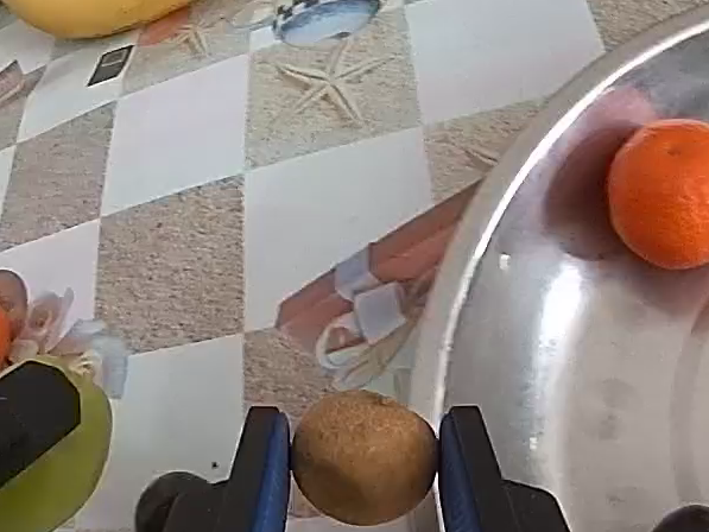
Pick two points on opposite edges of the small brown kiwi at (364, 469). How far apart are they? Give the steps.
Real size ~ 2.3 cm
Endpoints: (364, 390), (364, 526)
Size in the image = 526 - 390 = 136 px
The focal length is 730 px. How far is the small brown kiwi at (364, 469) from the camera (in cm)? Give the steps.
Depth = focal length * real size / size in the image = 730 * 2.3 / 136 = 12.3 cm
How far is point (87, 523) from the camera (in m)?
0.22
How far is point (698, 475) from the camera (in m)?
0.16
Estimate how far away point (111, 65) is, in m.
0.33
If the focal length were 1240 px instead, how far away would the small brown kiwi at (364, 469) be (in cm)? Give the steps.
Depth = focal length * real size / size in the image = 1240 * 2.3 / 136 = 21.0 cm
